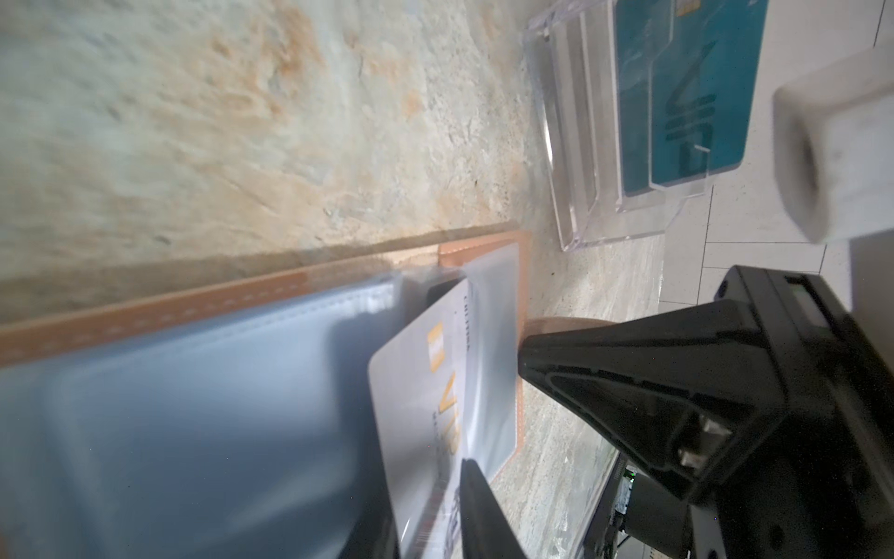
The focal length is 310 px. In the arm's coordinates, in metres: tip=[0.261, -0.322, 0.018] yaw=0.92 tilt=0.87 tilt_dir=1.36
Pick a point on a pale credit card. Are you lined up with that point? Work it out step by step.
Pale credit card: at (420, 387)
Spot straight below the gripper: (432, 470)
Error right in the picture ≈ -0.005 m
Error up in the picture ≈ 0.026 m
Picture right, in the arm's axes = (cos(yaw), sin(yaw)) = (cos(0.92), sin(0.92)) = (0.606, 0.796)
Picture up, in the arm's axes = (-sin(yaw), cos(yaw)) = (-0.796, 0.606)
Move = error right × picture right + error up × picture up = -0.005 × (0.606, 0.796) + 0.026 × (-0.796, 0.606) = (-0.024, 0.012) m
Target = tip + move = (0.261, -0.322) + (-0.024, 0.012) = (0.237, -0.310) m
Length of the move = √((-0.024)² + 0.012²) = 0.027 m
Lined up (within 0.02 m)? 0.027 ≥ 0.02, so no
